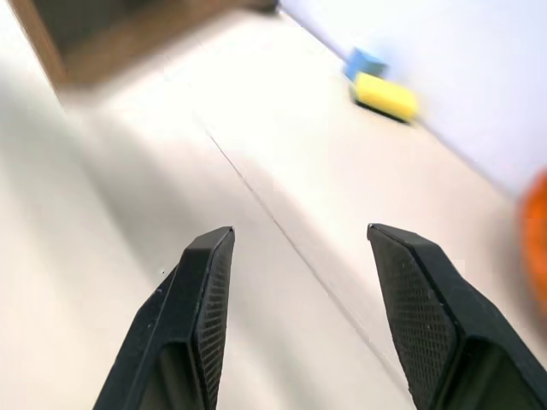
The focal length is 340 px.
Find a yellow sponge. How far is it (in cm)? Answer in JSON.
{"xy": [377, 93], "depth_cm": 50.6}
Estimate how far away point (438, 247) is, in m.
0.077
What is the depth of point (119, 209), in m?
0.244
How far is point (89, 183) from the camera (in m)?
0.250
